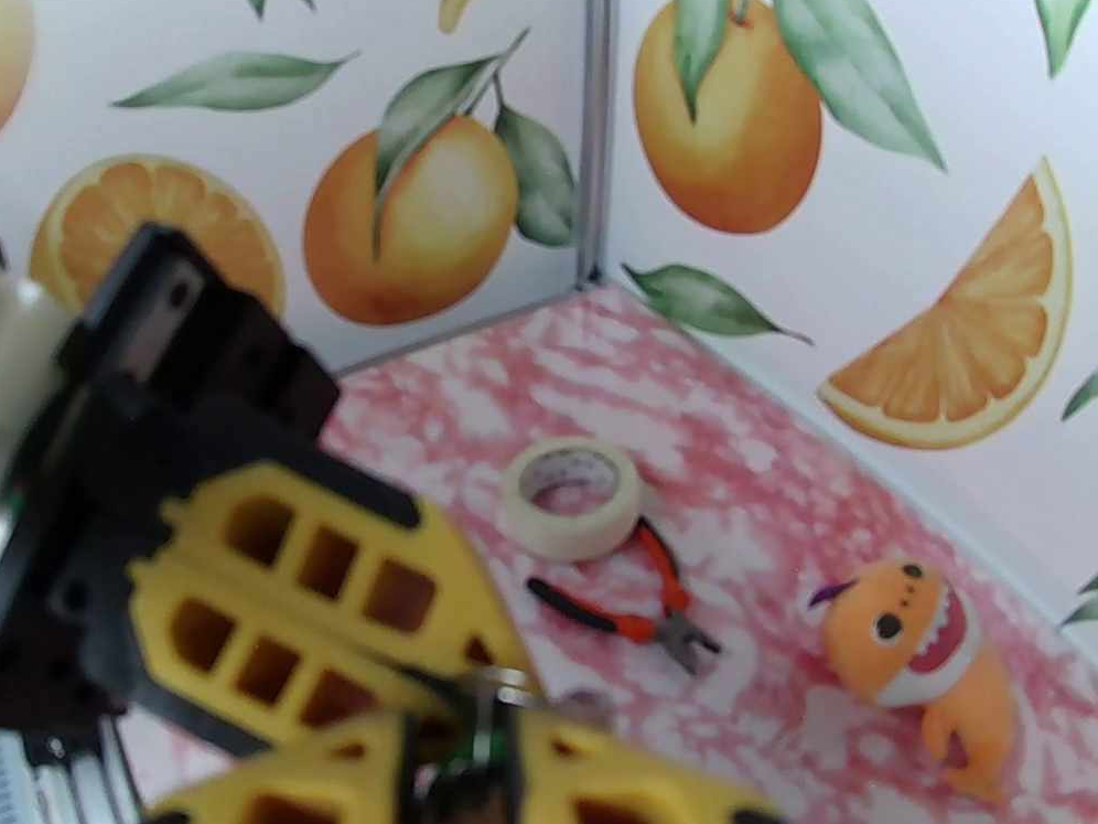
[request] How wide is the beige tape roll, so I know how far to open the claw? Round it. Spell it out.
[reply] Eleven centimetres
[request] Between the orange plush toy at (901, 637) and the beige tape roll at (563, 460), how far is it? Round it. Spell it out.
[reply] Thirty-three centimetres
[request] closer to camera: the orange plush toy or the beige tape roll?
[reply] The orange plush toy
